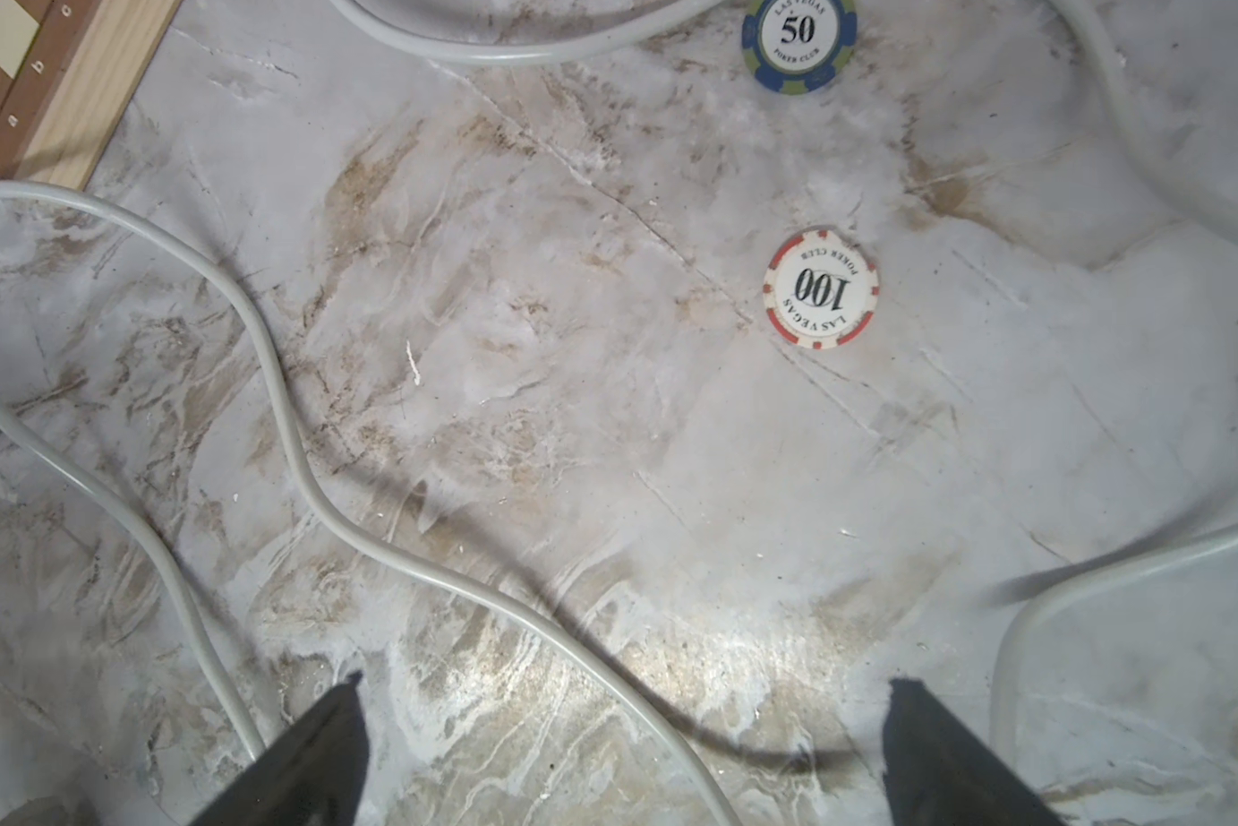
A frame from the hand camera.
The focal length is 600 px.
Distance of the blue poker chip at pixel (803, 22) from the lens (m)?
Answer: Roughly 0.215 metres from the viewpoint.
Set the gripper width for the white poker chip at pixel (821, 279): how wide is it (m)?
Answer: Best guess: 0.040 metres.
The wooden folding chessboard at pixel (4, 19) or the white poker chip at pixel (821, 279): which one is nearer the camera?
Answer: The closer one is the white poker chip.
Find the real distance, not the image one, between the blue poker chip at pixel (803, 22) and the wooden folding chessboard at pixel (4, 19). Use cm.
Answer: They're about 33.3 centimetres apart.
